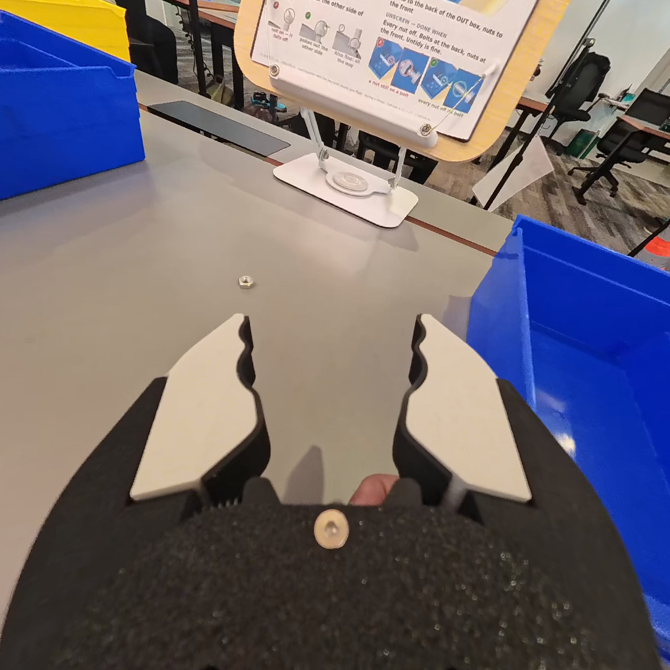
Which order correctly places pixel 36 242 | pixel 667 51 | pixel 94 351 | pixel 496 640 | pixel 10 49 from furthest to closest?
pixel 667 51 > pixel 10 49 > pixel 36 242 > pixel 94 351 > pixel 496 640

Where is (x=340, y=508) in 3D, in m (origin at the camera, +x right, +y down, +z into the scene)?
(0.001, 0.032, 0.052)

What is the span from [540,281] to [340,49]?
0.349m

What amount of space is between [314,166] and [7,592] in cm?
58.0

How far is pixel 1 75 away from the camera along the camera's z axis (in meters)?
0.243

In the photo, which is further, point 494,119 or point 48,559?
point 494,119

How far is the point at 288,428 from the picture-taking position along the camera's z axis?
205 millimetres

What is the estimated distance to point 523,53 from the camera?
0.291 metres

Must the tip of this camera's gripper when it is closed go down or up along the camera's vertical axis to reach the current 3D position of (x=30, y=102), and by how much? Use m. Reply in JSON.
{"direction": "up", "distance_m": 0.212}

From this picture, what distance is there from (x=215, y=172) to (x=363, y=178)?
0.248m

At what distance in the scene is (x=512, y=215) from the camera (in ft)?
8.311

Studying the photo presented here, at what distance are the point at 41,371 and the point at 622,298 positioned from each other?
0.520 meters

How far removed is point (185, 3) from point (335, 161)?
257.3 centimetres

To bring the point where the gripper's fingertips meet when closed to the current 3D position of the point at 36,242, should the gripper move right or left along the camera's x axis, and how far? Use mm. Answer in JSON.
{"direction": "left", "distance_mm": 280}

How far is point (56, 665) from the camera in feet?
0.119

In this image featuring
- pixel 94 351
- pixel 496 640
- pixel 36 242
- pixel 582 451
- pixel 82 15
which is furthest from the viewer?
pixel 82 15

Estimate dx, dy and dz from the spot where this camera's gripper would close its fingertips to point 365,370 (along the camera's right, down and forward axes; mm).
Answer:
(28, 41, 109)

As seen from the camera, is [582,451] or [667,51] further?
[667,51]

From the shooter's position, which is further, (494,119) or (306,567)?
(494,119)

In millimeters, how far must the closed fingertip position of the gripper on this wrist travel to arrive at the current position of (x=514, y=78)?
359

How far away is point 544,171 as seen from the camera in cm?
177.3

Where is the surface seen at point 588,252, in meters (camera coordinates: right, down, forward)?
(0.256, -0.084, 0.284)

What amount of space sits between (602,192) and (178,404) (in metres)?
5.548

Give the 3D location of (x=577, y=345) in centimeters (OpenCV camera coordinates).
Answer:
(29.0, 1.3, 33.6)

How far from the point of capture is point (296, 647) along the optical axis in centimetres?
3.8

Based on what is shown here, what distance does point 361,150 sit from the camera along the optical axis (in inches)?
92.80

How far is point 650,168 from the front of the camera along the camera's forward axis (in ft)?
16.279
